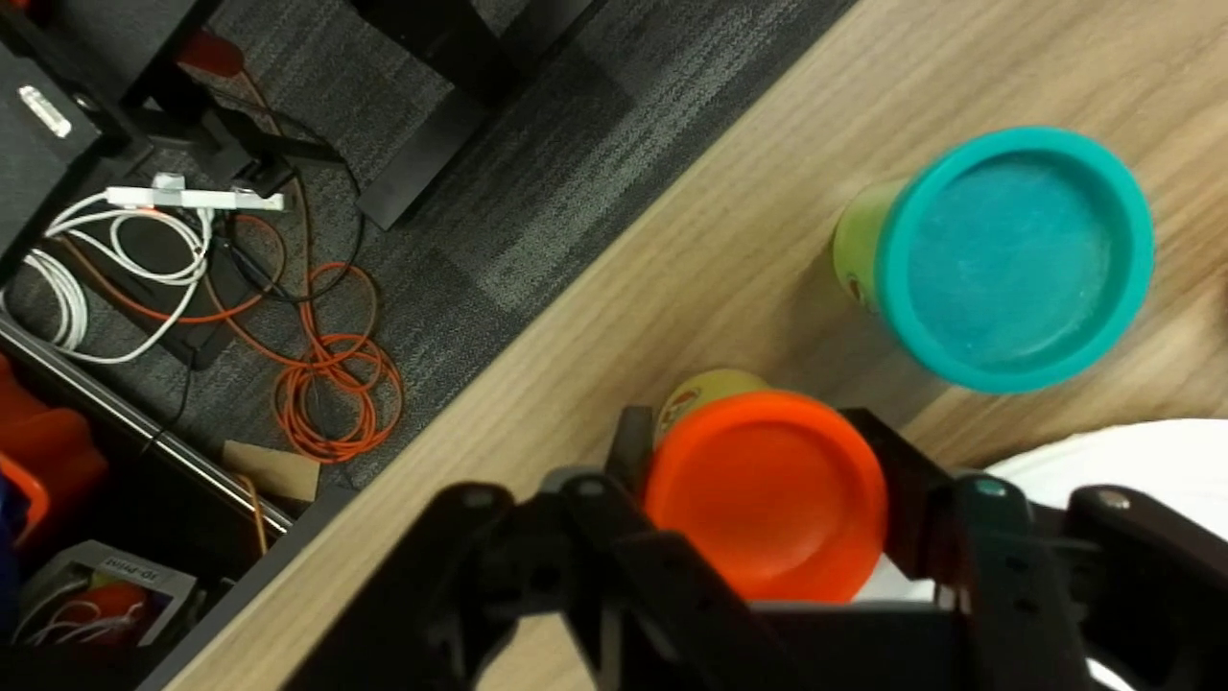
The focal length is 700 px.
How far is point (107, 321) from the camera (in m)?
1.272
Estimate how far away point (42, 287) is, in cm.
125.6
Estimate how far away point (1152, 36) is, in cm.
17.6
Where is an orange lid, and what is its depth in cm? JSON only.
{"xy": [767, 497], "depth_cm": 15.0}
